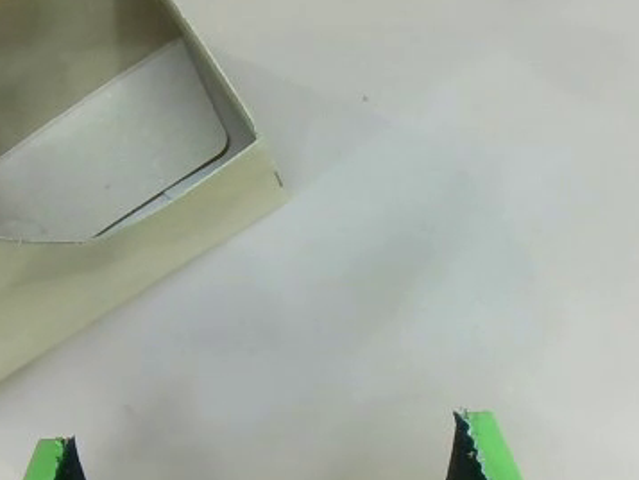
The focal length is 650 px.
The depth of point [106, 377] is 23.8 centimeters.
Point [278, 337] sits 23.8 centimeters from the camera.
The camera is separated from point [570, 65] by 24.8 centimeters.
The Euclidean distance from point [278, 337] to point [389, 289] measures 4.5 centimeters.
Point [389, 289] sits 23.9 centimeters from the camera.
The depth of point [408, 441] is 23.1 centimeters.
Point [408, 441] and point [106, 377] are 11.8 centimeters apart.
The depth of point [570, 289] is 23.7 centimeters.
